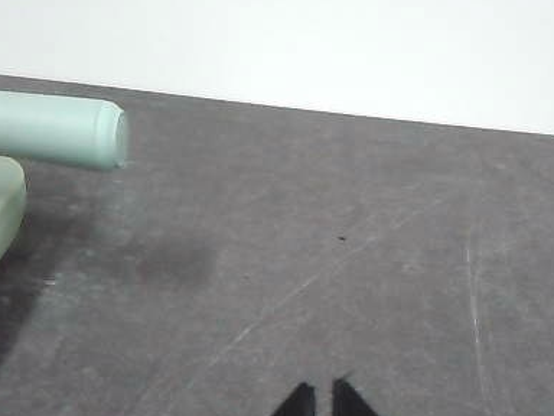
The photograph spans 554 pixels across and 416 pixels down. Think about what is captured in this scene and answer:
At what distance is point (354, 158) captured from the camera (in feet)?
2.019

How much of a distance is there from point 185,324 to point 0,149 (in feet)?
0.427

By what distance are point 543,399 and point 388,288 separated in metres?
0.119

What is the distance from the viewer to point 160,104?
0.690 m

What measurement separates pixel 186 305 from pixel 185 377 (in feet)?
0.202

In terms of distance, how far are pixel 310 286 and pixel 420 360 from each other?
87mm

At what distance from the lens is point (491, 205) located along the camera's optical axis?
55.1cm

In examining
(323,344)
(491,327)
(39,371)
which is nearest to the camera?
(39,371)

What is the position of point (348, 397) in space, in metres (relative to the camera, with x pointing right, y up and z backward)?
(0.012, -0.033, -0.110)

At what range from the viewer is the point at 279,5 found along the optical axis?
68.9 cm

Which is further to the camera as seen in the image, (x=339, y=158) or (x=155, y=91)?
(x=155, y=91)

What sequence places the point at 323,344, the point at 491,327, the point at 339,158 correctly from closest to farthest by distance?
the point at 323,344 < the point at 491,327 < the point at 339,158

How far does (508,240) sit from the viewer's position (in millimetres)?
494

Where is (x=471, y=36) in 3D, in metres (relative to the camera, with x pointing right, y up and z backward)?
(0.205, 0.181, -0.689)

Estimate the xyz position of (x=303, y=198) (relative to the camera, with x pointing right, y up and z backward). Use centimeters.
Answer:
(2.1, 0.8, -52.3)

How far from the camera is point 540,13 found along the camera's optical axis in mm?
675

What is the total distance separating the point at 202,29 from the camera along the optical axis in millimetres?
702

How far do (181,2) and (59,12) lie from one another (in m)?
0.124

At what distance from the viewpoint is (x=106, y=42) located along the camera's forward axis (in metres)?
0.709

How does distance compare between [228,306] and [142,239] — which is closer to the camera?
[228,306]

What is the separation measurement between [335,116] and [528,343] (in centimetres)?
40.2

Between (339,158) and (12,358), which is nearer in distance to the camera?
(12,358)

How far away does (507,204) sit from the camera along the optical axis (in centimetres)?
55.5
